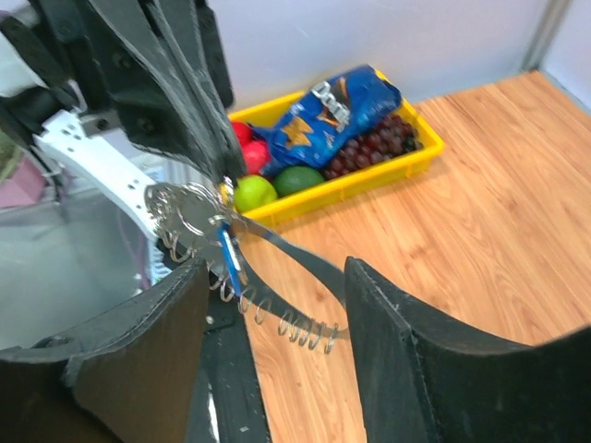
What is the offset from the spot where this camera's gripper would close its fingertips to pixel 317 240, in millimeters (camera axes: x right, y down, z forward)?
(48, 13, 497)

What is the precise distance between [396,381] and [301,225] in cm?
58.2

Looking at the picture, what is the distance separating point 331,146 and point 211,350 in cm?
36.7

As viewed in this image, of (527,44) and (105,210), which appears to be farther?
(527,44)

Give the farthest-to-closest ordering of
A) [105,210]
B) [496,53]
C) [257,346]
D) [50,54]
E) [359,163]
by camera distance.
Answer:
[496,53] → [105,210] → [359,163] → [257,346] → [50,54]

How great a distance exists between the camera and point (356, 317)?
123 millimetres

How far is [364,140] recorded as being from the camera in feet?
2.12

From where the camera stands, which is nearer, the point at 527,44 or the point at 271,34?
the point at 271,34

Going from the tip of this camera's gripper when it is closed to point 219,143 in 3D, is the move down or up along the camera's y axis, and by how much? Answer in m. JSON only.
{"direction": "up", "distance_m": 0.045}

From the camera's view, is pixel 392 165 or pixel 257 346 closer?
pixel 257 346

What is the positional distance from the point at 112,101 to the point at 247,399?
0.44 metres

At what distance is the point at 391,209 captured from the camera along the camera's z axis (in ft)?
2.19

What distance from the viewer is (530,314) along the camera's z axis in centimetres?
55.1

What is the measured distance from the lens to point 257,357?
54.4cm

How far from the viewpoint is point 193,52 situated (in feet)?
0.48

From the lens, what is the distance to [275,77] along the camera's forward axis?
2.455 ft

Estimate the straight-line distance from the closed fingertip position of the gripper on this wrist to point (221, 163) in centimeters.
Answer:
4.1

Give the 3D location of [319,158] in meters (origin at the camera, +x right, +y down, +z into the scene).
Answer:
(0.038, -0.105, 0.657)

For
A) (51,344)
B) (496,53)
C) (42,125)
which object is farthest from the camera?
(496,53)

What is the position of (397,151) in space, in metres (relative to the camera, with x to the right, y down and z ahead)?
(0.169, -0.116, 0.665)

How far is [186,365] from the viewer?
0.11m

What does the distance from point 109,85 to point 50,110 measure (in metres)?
0.38

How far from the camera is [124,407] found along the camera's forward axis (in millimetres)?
68

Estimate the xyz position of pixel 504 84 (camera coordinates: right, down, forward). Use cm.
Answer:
(42.9, -28.2, 82.6)

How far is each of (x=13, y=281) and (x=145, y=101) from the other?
0.64 metres

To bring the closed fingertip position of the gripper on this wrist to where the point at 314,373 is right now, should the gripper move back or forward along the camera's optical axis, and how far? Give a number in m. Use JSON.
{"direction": "forward", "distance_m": 0.379}

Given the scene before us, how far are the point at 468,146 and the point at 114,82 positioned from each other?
0.69m
